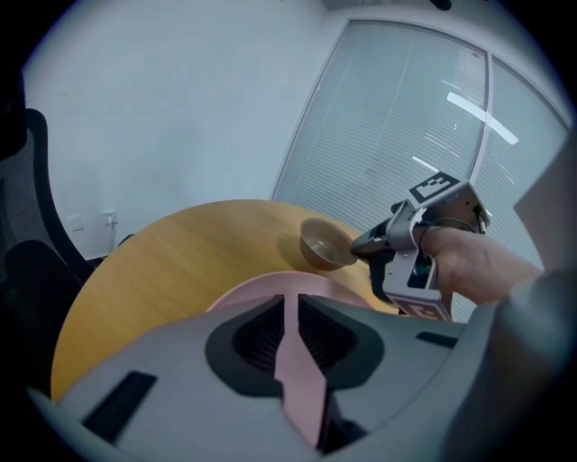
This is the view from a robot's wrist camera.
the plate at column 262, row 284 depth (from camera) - 6.1 inches
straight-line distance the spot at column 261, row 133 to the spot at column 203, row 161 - 15.7 inches
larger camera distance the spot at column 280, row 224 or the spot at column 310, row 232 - the spot at column 280, row 224
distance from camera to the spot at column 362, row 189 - 26.5 inches
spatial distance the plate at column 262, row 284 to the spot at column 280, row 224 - 9.4 inches
